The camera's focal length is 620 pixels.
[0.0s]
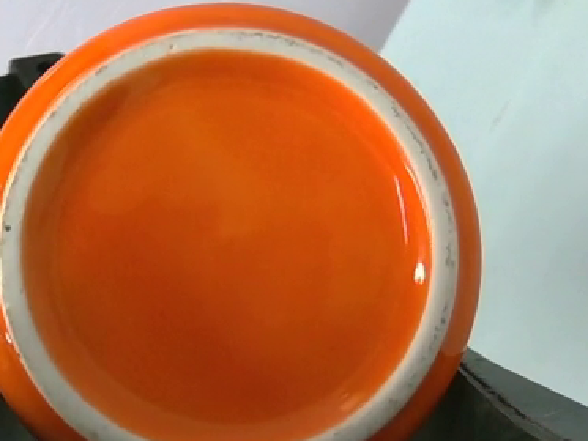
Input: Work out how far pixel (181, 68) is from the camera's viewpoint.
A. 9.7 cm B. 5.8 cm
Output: A.
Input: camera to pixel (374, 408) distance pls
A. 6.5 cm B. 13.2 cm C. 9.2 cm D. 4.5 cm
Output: C.
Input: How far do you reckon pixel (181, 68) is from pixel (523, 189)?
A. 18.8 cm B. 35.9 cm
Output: B.
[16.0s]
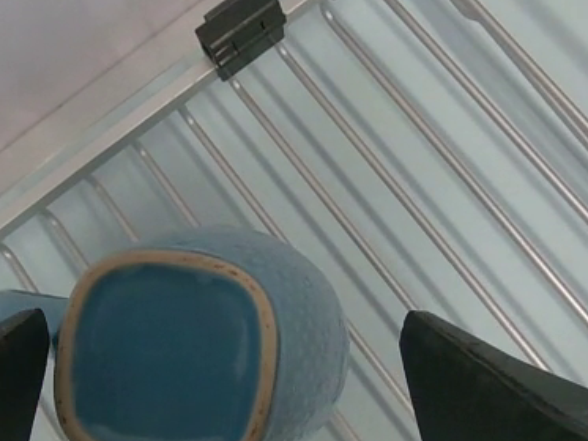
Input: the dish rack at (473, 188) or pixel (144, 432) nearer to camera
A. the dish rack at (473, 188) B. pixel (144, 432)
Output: B.
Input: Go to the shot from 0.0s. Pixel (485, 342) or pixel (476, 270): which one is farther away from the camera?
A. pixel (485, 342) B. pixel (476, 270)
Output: A.
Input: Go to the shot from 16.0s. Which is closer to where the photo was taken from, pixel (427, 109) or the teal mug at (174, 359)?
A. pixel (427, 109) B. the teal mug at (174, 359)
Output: B.
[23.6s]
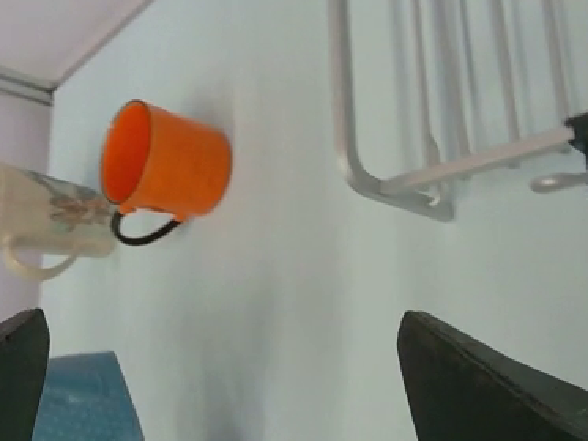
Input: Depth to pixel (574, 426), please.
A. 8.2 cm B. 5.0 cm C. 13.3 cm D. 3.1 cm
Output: A.
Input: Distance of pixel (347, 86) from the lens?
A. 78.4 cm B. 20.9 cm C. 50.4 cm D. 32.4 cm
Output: D.
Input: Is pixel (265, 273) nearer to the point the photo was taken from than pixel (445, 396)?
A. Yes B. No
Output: B.
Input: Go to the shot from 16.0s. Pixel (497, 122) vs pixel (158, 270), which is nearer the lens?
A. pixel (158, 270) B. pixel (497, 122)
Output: A.
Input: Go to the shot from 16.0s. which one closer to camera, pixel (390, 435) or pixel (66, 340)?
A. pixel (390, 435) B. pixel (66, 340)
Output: B.
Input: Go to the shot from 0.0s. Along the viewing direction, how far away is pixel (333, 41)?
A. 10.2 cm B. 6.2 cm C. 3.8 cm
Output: A.
